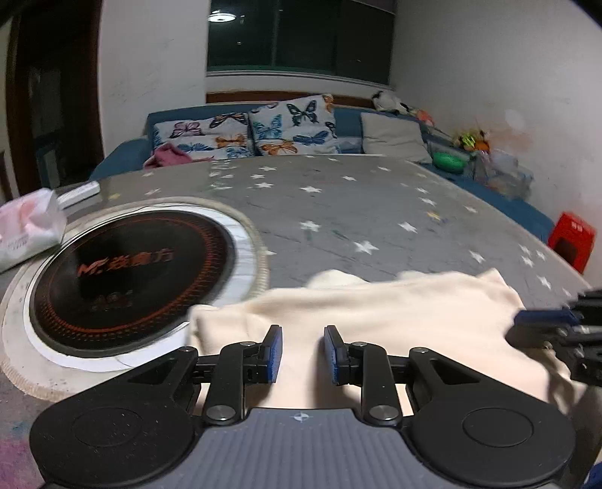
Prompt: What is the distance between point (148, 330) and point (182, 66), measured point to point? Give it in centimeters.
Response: 200.0 centimeters.

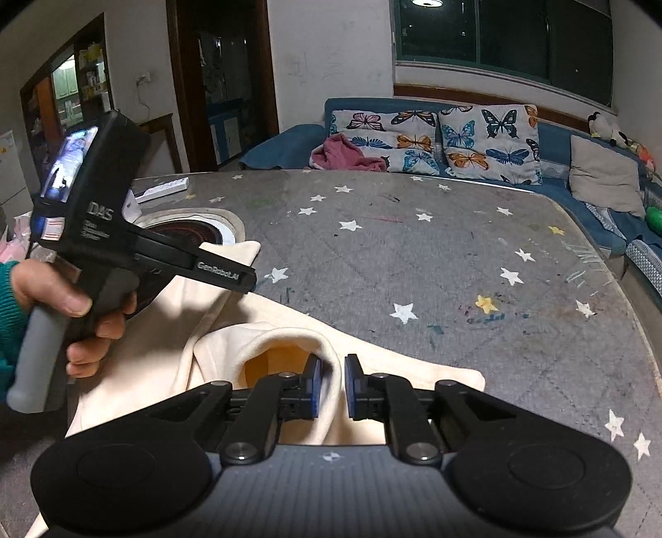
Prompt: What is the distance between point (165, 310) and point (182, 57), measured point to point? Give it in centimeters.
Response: 251.7 centimeters.

